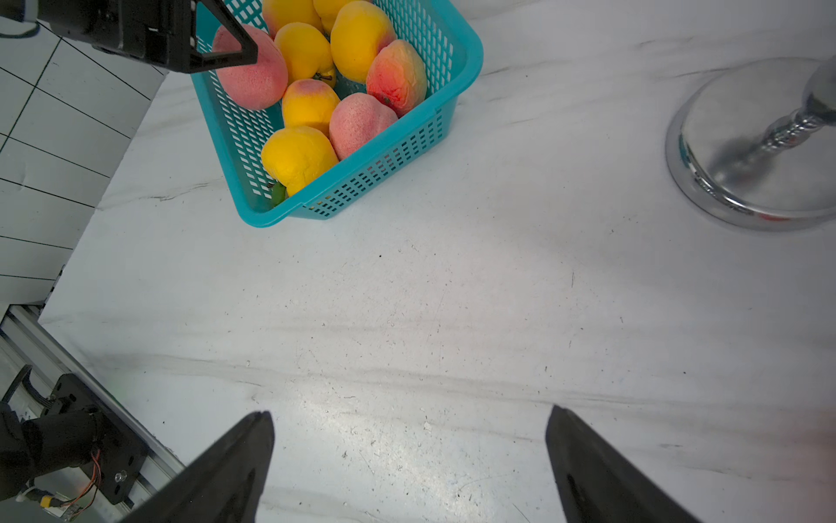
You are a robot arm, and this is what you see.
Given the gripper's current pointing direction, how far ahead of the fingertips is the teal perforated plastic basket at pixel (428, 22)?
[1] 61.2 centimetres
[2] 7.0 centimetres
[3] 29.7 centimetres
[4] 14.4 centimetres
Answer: 3
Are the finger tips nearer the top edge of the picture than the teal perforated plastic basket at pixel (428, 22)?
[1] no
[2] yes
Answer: 1
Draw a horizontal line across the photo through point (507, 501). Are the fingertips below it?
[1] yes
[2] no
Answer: 2
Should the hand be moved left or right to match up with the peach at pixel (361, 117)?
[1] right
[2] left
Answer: 2
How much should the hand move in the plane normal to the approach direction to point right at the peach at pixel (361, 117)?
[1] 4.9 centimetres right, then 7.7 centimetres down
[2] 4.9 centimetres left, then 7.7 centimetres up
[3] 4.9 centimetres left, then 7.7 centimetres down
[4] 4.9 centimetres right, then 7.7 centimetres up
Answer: 2
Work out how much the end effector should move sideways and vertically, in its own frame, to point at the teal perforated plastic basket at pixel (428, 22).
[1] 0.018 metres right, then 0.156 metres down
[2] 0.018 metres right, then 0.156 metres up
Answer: 2
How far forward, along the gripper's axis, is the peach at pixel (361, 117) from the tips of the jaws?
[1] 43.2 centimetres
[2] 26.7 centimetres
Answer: 2
